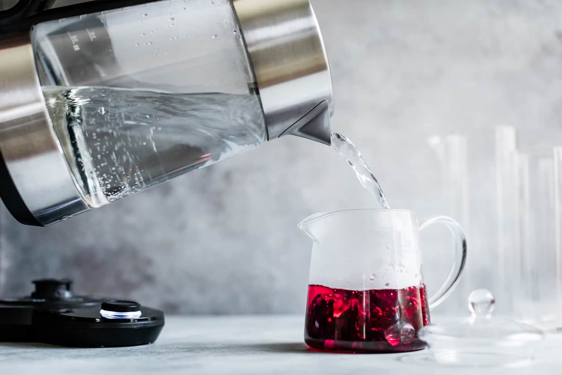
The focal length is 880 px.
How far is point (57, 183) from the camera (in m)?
0.61
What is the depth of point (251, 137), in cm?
63.5
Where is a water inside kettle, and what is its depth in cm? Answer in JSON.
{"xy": [147, 133], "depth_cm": 62.2}
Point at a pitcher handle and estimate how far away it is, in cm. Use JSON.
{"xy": [457, 260], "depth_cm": 69.3}
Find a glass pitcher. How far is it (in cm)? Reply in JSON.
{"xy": [371, 280], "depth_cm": 62.1}
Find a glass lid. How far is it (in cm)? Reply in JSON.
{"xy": [482, 337], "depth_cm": 58.4}
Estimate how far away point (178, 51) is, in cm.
60.5
